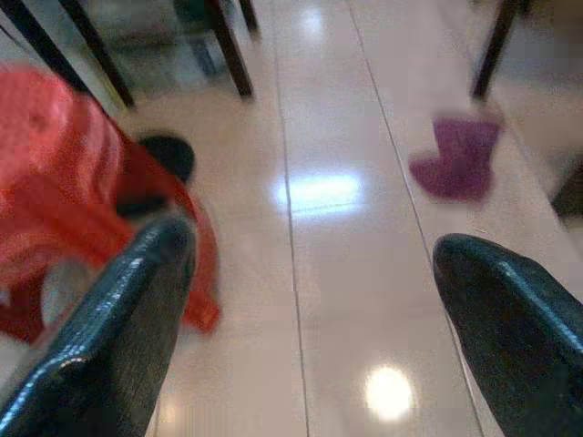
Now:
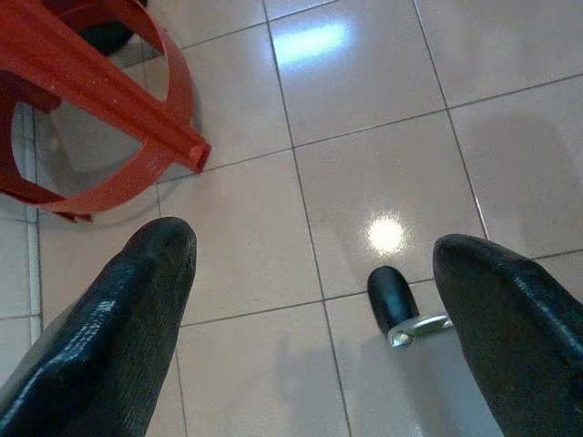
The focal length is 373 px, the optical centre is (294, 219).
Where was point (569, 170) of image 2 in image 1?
hidden
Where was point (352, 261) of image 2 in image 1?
out of view
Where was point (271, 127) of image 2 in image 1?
[281, 302]
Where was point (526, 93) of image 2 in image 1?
hidden
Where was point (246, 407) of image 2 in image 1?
out of view
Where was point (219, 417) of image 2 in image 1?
out of view
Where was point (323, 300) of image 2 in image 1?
out of view
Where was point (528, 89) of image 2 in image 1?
hidden
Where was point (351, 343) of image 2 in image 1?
out of view
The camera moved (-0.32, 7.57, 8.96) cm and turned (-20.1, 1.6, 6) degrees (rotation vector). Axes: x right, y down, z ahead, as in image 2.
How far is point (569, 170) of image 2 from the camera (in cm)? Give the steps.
In image 1: hidden, so can't triangulate
Estimated depth ≈ 61.0 cm
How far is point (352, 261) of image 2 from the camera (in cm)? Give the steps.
In image 1: out of view, so can't triangulate
Estimated depth ≈ 65.7 cm
